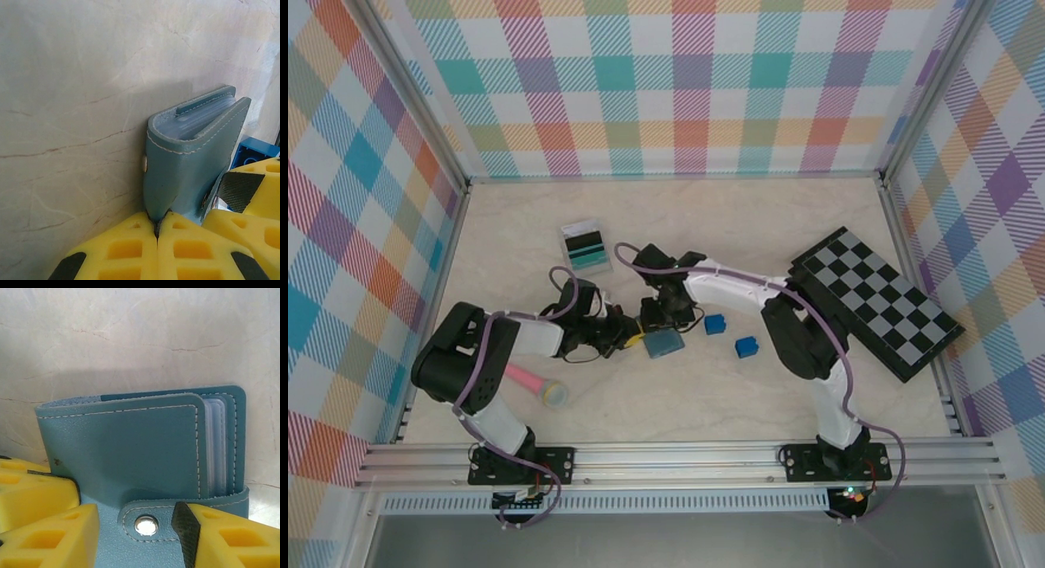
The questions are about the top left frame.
wrist-cam vertical offset from the gripper axis to the card holder @ x=188, y=157: 0.035 metres up
fingertip-to-blue cube @ x=257, y=153 distance: 0.142 metres
end effector lateral offset to the card holder @ x=188, y=157: 0.010 metres right
